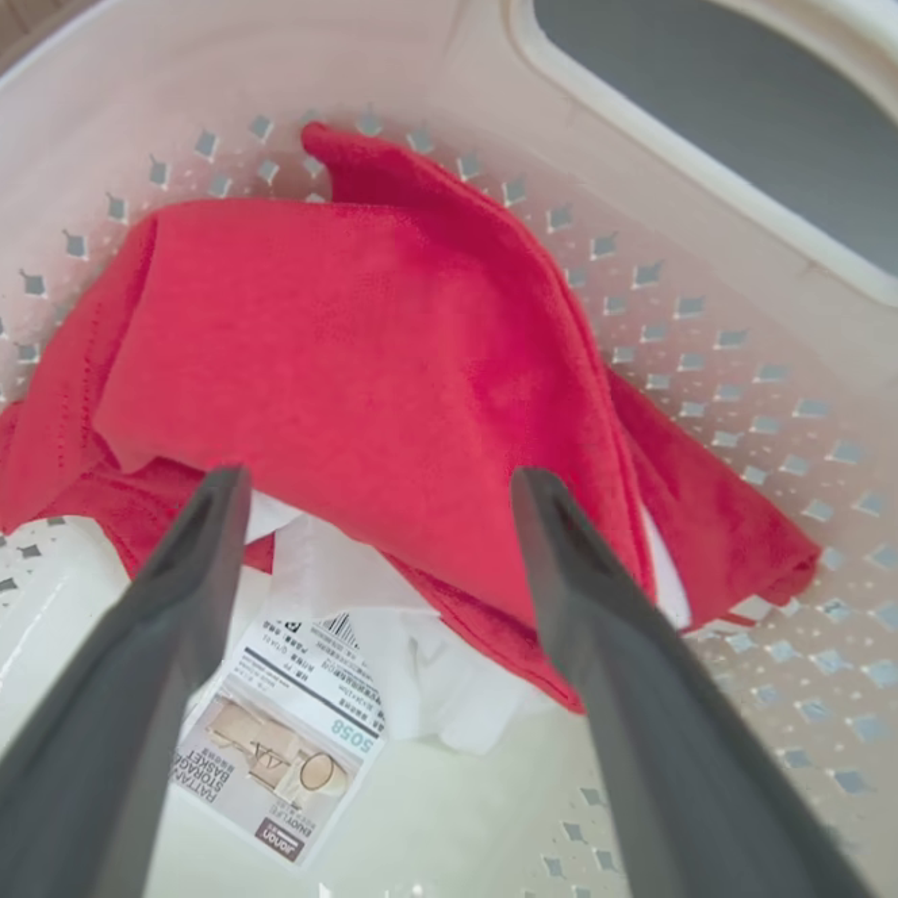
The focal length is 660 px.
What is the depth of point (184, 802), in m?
0.225
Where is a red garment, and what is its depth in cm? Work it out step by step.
Position in the image: (344, 341)
Edges: (80, 301), (789, 522)
Size in pixels = √((789 - 80)² + (522 - 301)²) = 743 px
Physical size ≈ 18.4 cm
Distance = focal length · physical size / size in pixels = 660 · 18.4 / 743 = 16.3 cm
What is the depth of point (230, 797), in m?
0.227
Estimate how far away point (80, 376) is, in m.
0.161
